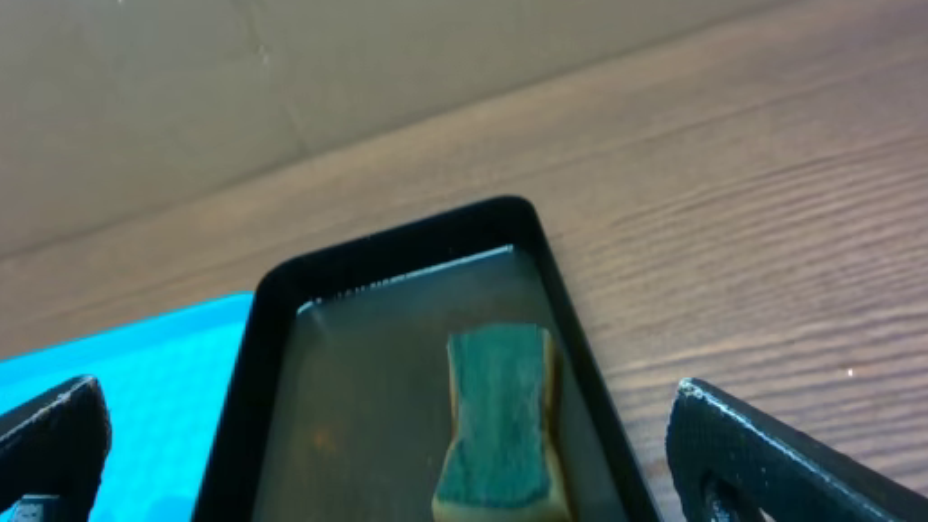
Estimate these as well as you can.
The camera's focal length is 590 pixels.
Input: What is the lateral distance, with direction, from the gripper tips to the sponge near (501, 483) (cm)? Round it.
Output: It comes to 4 cm to the right.
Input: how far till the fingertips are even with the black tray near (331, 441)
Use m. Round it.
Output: 0.16 m.
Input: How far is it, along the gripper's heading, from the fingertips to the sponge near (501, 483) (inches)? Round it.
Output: About 3 in.
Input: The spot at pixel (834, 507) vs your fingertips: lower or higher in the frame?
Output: The spot at pixel (834, 507) is lower in the frame.
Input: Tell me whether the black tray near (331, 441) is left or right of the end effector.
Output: I'd say left.
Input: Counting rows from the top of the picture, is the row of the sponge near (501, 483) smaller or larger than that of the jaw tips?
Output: The row number is larger for the sponge near (501, 483).
